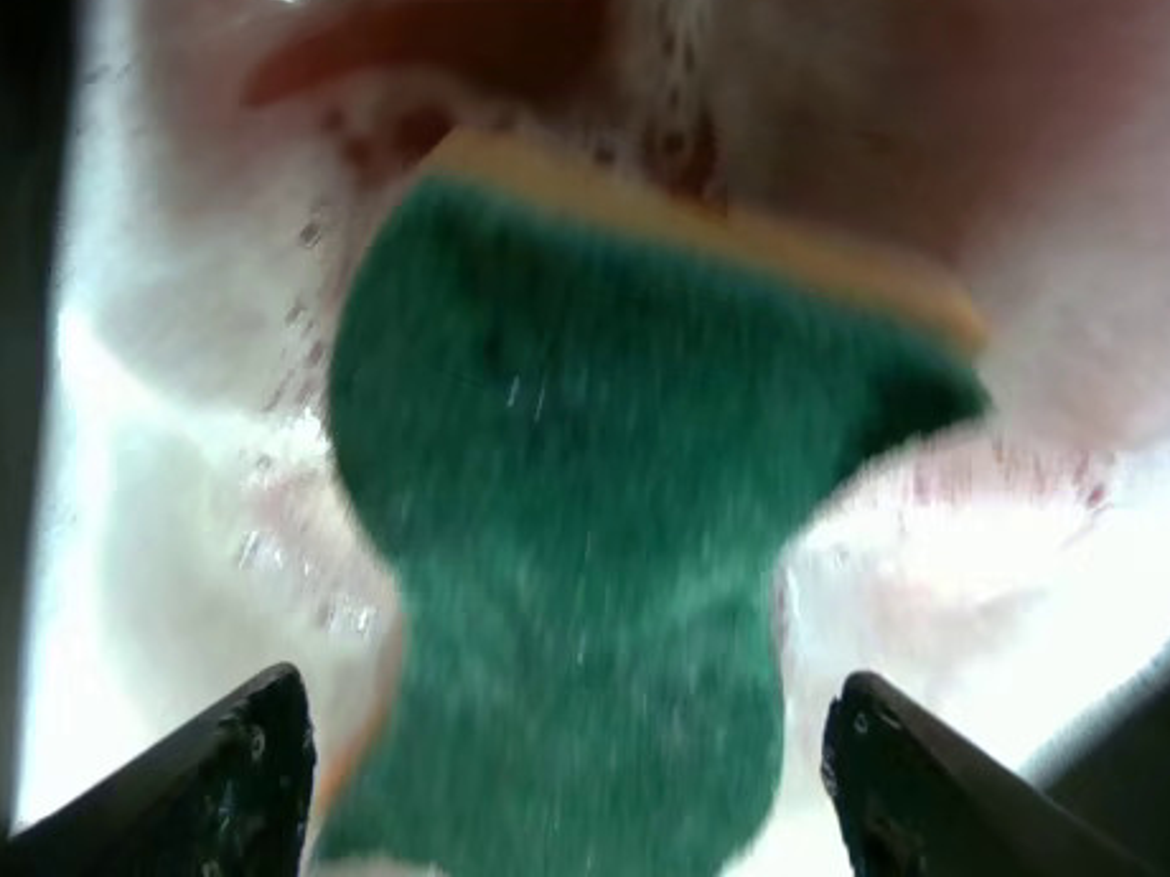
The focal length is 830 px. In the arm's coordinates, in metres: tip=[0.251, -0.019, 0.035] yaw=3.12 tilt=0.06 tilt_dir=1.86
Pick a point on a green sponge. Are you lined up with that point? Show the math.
Green sponge: at (591, 494)
Where the gripper would land: (558, 567)
Offset right in the picture ≈ 0.004 m
Offset up in the picture ≈ 0.012 m
Picture right, in the arm's axes = (cos(yaw), sin(yaw)) = (cos(3.12), sin(3.12)) = (-1.000, 0.022)
Picture up, in the arm's axes = (-sin(yaw), cos(yaw)) = (-0.022, -1.000)
Move = offset right × picture right + offset up × picture up = 0.004 × (-1.000, 0.022) + 0.012 × (-0.022, -1.000) = (-0.004, -0.012) m
New position = tip + move = (0.251, -0.019) + (-0.004, -0.012) = (0.247, -0.031) m
Distance to move = √((-0.004)² + (-0.012)²) = 0.013 m
Lined up (within 0.02 m)? 0.013 < 0.02, so yes
